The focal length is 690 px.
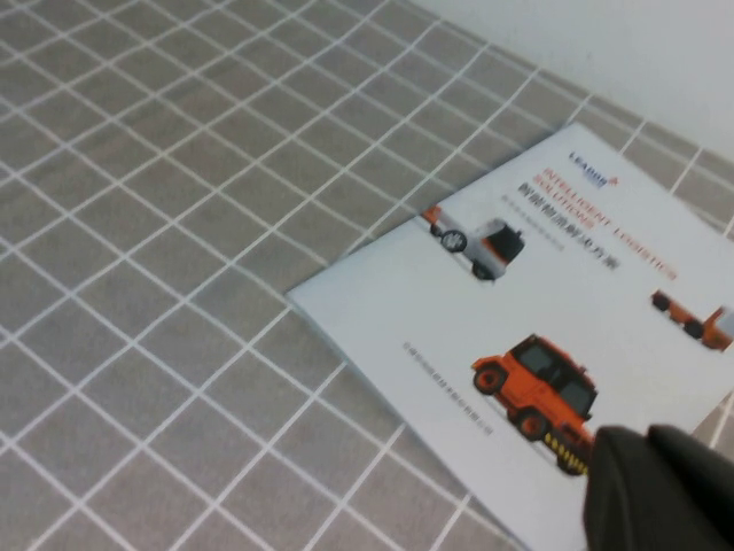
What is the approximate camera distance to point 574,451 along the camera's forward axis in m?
0.388

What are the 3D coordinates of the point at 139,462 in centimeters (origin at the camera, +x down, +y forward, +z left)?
(8.6, 35.1, 11.3)

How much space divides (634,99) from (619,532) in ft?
1.810

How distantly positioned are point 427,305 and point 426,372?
48mm

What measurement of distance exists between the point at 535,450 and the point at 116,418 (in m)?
0.224

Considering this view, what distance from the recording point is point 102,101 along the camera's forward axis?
50.1cm

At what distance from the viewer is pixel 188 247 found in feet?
1.433

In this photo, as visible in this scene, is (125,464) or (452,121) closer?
(125,464)

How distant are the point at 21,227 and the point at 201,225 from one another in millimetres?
106

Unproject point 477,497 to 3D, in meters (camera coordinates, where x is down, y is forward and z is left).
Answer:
(0.108, 0.364, -0.059)

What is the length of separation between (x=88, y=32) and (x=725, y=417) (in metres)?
0.526

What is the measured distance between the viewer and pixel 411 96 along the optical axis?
0.562m

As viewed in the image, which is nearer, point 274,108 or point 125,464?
point 125,464

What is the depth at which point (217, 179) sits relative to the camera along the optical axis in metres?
0.474

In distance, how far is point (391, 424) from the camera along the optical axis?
0.383 m

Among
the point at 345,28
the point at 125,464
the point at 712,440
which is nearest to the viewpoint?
the point at 125,464

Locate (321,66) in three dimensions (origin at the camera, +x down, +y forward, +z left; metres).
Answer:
(-0.182, 0.567, 0.035)

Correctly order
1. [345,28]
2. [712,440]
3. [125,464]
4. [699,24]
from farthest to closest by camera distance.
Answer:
[345,28], [699,24], [712,440], [125,464]

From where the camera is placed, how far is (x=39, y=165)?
0.457m

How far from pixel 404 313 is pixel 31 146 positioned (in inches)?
10.69

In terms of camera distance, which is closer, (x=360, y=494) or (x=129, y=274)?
(x=360, y=494)

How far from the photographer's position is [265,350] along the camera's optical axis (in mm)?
400

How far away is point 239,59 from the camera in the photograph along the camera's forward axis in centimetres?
55.5
